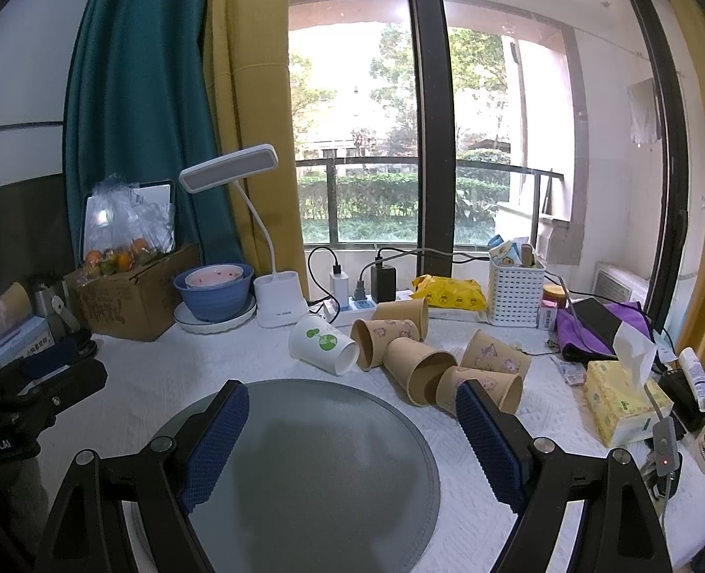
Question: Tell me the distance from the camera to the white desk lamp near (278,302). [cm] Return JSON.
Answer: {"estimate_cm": 57.0}

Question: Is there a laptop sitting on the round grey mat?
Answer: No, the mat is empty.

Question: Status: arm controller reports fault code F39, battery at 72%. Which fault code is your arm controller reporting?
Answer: F39

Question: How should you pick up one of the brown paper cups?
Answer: Grip it gently around the sides so the thin paper doesn't get crushed.

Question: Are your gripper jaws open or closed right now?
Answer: They're open.

